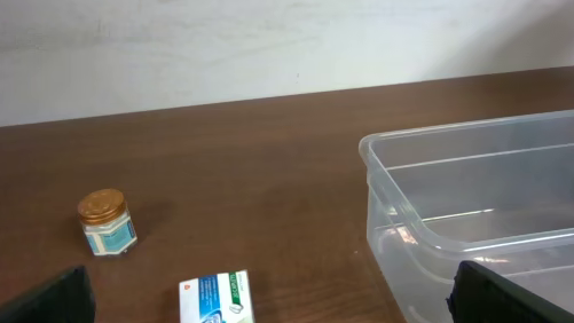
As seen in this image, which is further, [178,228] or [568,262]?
[178,228]

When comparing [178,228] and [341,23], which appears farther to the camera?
[341,23]

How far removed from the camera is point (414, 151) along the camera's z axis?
31.4cm

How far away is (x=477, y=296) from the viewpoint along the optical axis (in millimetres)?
86

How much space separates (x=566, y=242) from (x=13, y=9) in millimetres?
674

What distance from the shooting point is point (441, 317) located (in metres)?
0.248

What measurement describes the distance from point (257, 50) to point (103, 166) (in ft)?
0.957

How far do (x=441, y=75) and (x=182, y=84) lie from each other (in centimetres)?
45.6

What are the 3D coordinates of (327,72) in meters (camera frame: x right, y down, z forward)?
(0.068, -0.152, 0.634)

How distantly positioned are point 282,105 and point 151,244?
1.074ft

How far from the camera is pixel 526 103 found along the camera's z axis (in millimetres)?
570

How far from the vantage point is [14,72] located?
1.797 ft

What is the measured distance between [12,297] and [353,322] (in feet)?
0.909

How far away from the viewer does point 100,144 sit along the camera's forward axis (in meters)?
0.516

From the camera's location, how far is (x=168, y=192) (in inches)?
16.31

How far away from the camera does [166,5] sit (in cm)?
53.9

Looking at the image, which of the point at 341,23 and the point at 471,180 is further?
the point at 341,23

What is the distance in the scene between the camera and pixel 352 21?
0.599 metres

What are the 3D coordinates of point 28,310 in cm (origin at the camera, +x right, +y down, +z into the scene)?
(-5.0, 2.9, 7.1)

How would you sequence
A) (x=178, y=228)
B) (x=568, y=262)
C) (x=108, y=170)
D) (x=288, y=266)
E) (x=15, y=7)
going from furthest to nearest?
(x=15, y=7) > (x=108, y=170) > (x=178, y=228) > (x=288, y=266) > (x=568, y=262)

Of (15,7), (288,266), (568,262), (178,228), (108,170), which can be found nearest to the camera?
(568,262)

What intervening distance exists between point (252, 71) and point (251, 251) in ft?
1.178

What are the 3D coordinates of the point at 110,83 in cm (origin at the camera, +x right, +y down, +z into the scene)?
(-28.1, -12.5, 58.0)
